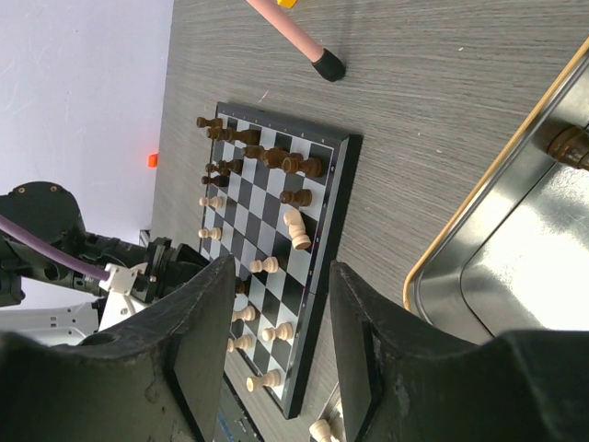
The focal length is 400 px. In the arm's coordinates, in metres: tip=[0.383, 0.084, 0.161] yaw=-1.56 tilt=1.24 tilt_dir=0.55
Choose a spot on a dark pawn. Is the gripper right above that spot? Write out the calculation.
Dark pawn: at (300, 198)
Where the gripper would land: (491, 260)
Gap right in the picture ≈ -0.160 m
Gap up in the picture ≈ 0.051 m
Picture right, in the arm's axes = (cos(yaw), sin(yaw)) = (cos(-1.56), sin(-1.56)) = (0.011, -1.000)
Picture up, in the arm's axes = (-sin(yaw), cos(yaw)) = (1.000, 0.011)
Move = gap right × picture right + gap up × picture up = -0.160 × (0.011, -1.000) + 0.051 × (1.000, 0.011) = (0.049, 0.161) m
Target = tip + move = (0.383, 0.084) + (0.049, 0.161) = (0.432, 0.245) m
Length of the move = √(0.049² + 0.161²) = 0.168 m
Lined up (within 0.02 m)? 0.168 ≥ 0.02, so no
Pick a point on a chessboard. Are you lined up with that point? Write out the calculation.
Chessboard: at (283, 294)
Where the gripper would land: (491, 260)
Gap right in the picture ≈ -0.208 m
Gap up in the picture ≈ -0.040 m
Picture right, in the arm's axes = (cos(yaw), sin(yaw)) = (cos(-1.56), sin(-1.56)) = (0.011, -1.000)
Picture up, in the arm's axes = (-sin(yaw), cos(yaw)) = (1.000, 0.011)
Move = gap right × picture right + gap up × picture up = -0.208 × (0.011, -1.000) + (-0.040) × (1.000, 0.011) = (-0.042, 0.208) m
Target = tip + move = (0.383, 0.084) + (-0.042, 0.208) = (0.341, 0.292) m
Length of the move = √((-0.042)² + 0.208²) = 0.212 m
Lined up (within 0.02 m)? 0.212 ≥ 0.02, so no
